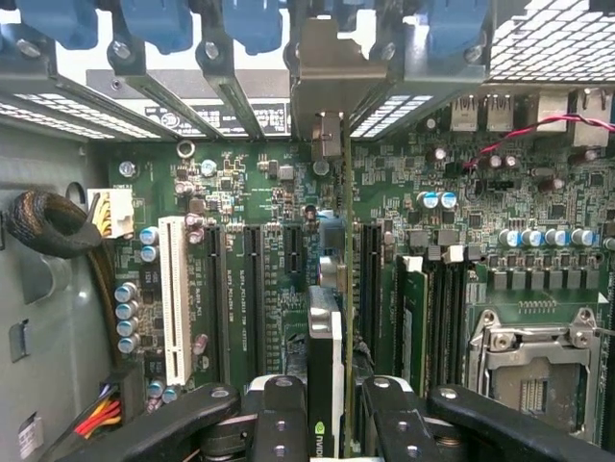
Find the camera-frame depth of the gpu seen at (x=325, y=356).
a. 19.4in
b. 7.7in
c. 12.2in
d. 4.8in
d
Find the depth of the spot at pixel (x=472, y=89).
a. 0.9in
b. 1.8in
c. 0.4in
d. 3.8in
d
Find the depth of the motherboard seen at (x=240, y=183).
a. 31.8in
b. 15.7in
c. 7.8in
c
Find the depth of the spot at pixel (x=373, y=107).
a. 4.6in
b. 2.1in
a
